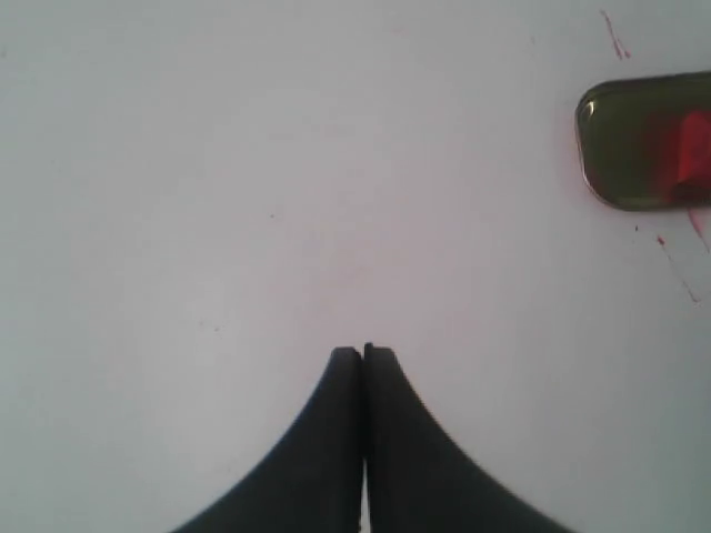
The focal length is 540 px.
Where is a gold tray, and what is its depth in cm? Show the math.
Pixel: (628, 138)
Opposite edges: (640, 77), (651, 210)
Apparent size = sqrt((651 - 640)^2 + (210 - 77)^2) = 133 px
Actual size ≈ 8.5 cm
Distance = focal length * actual size / apparent size = 540 * 8.5 / 133 = 34.5 cm
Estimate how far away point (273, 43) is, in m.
0.378
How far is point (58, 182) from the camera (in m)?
0.359
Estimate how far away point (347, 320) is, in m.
0.322
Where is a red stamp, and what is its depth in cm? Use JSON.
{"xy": [694, 150], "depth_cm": 33.4}
